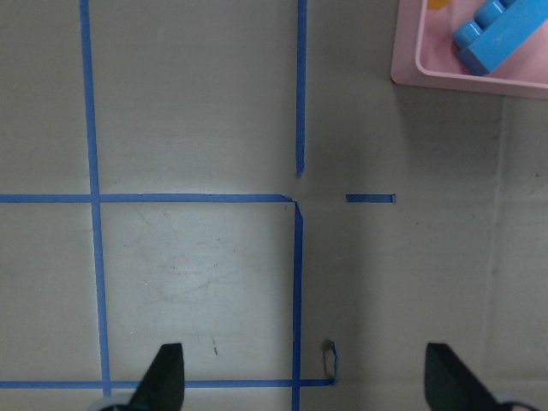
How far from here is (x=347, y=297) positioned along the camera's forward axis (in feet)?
1.61

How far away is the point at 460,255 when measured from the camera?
19.15 inches

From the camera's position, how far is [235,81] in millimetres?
447

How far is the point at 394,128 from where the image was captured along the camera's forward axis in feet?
1.51

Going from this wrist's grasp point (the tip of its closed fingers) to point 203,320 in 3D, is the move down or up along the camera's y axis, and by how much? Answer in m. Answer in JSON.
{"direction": "down", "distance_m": 0.085}

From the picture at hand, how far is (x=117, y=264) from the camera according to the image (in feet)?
1.56

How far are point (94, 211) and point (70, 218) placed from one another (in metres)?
0.03

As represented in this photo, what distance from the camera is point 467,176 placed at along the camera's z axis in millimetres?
472

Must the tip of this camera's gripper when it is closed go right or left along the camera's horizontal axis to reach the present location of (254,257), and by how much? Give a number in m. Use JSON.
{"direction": "left", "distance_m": 0.040}

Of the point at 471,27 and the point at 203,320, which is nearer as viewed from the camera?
the point at 471,27

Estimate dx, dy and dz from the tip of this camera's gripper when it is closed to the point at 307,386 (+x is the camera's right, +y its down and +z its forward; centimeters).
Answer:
(2.7, 17.4, 34.5)

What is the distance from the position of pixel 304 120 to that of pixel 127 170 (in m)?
0.21

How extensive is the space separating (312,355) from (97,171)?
1.126 ft

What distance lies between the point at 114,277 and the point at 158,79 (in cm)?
24.0

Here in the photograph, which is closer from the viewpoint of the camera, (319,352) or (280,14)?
(280,14)

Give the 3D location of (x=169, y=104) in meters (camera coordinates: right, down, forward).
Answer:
(-0.123, -0.114, 0.449)

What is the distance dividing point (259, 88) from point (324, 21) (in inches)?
4.04

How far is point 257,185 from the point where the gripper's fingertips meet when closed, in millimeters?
318

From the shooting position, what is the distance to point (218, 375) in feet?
1.64

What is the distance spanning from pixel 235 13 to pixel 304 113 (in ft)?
0.43

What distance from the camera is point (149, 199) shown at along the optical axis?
46.5 centimetres

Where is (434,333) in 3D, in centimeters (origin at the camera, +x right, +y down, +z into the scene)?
(19.8, 16.3, 50.1)

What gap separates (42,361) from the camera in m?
0.49

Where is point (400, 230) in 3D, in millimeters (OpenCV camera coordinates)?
(148, 31, 479)

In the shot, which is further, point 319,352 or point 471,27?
point 319,352
